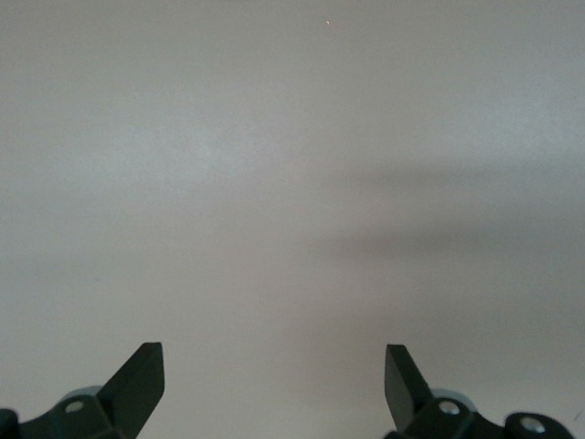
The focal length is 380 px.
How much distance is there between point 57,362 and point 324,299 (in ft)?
1.437

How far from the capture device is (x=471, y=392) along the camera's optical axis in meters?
0.606

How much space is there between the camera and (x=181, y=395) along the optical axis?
0.597 metres

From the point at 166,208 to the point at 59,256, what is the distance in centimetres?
18.6

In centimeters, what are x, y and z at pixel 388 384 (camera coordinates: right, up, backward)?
(3.4, -5.9, -13.3)

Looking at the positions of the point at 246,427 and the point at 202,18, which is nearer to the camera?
the point at 202,18

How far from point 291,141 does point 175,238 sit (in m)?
0.223

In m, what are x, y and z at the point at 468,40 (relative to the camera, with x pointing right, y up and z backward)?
(0.236, 0.240, -0.504)

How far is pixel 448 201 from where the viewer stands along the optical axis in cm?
53.1

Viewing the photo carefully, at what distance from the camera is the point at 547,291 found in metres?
0.541

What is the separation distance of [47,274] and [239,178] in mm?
337

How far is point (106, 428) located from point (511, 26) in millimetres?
611

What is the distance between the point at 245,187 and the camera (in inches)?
21.53

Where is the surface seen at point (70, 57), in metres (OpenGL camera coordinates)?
(-0.314, 0.229, -0.540)

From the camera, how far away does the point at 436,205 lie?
1.748 ft

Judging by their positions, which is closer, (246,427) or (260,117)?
(260,117)

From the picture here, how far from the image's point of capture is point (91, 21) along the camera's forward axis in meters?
0.533

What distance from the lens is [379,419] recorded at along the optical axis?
0.613 meters

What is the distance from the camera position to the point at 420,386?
110mm

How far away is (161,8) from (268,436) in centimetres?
65.9
